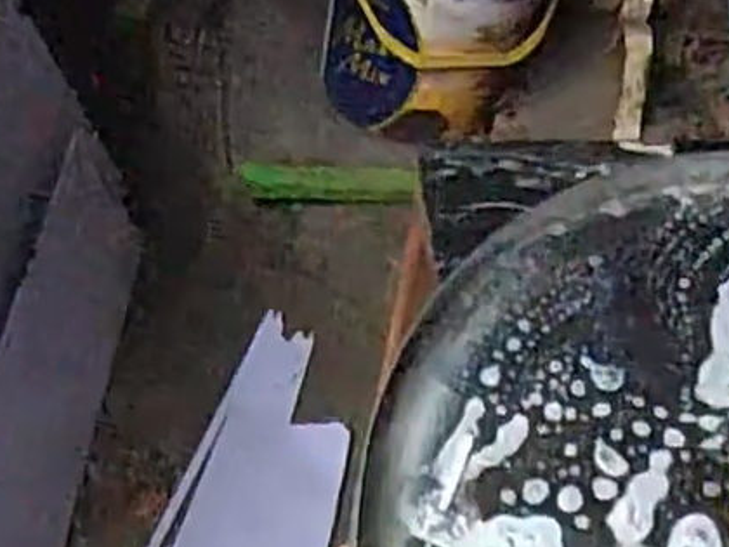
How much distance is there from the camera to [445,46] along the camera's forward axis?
3.380 feet

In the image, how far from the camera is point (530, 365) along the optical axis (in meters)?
0.46

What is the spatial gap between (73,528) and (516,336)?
66.7 centimetres

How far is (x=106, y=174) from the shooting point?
1.12m

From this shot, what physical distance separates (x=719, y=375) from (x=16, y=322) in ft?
2.18

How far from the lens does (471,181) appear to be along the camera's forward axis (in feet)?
1.73

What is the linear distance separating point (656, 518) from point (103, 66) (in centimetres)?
86.9

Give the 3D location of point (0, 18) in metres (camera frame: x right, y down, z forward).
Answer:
(-0.324, -0.227, 0.980)

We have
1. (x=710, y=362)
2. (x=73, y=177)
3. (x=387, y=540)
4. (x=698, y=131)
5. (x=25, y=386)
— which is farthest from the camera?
(x=698, y=131)

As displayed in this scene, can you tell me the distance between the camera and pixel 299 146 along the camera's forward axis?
120.2 cm

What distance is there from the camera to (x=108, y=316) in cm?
112.5

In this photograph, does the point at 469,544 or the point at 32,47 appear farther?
the point at 32,47

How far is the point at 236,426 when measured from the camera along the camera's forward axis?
107.5 cm

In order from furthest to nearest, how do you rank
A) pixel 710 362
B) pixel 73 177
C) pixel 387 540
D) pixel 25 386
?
pixel 73 177, pixel 25 386, pixel 710 362, pixel 387 540

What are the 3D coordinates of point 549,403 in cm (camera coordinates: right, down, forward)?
(7.4, 5.2, 45.4)

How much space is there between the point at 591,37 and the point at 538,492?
2.808 ft

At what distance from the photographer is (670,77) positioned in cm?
118.1

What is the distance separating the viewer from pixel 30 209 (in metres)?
1.00

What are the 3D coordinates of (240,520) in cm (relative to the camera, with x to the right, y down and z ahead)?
(-11.3, 22.4, 103.2)

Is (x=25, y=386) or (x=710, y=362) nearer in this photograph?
(x=710, y=362)

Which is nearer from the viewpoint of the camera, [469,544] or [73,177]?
[469,544]

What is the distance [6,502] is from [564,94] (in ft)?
2.30

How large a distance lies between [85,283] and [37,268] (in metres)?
0.08
